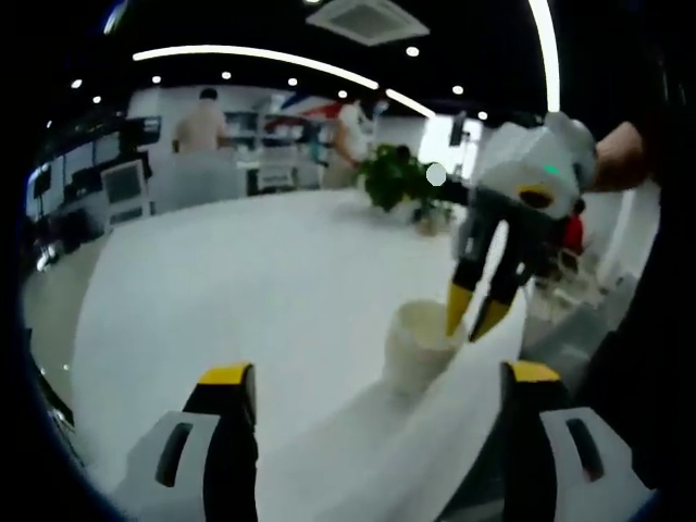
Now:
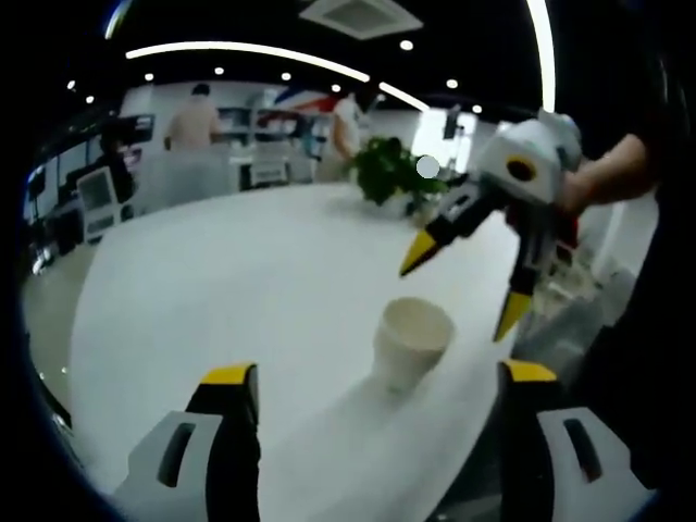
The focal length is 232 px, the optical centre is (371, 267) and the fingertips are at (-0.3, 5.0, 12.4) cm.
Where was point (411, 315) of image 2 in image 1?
[424, 316]
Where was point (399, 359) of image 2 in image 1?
[408, 364]
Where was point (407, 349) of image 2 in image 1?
[419, 350]
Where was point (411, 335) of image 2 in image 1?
[423, 336]
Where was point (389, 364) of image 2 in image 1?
[398, 369]
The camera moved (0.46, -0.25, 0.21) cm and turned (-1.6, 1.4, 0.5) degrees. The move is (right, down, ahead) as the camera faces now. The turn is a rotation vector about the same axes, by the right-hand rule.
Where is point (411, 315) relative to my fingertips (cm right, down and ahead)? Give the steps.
Same point in image 1: (424, 316)
Lens distortion: small
Corrected for the turn = (424, 316) rotated by (1.6, -1.4, -0.5) degrees = (418, 309)
Shift in x = 418 - 411 = 7 px, too small to triangulate
Depth ≈ 23.5 cm
Right of the camera ≈ 4.2 cm
Down from the camera ≈ 5.1 cm
From the fingertips = (right, down, depth) - fingertips = (4.2, 5.1, 23.5) - (-0.3, 5.0, 12.4) = (4.5, 0.1, 11.1) cm
Between the fingers? no
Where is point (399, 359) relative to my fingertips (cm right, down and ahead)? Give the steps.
Same point in image 1: (408, 364)
Lens distortion: small
Corrected for the turn = (408, 364) rotated by (1.6, -1.4, -0.5) degrees = (403, 356)
Shift in x = 403 - 399 = 4 px, too small to triangulate
Depth ≈ 19.5 cm
Right of the camera ≈ 2.5 cm
Down from the camera ≈ 8.2 cm
From the fingertips = (right, down, depth) - fingertips = (2.5, 8.2, 19.5) - (-0.3, 5.0, 12.4) = (2.8, 3.2, 7.1) cm
Between the fingers? no
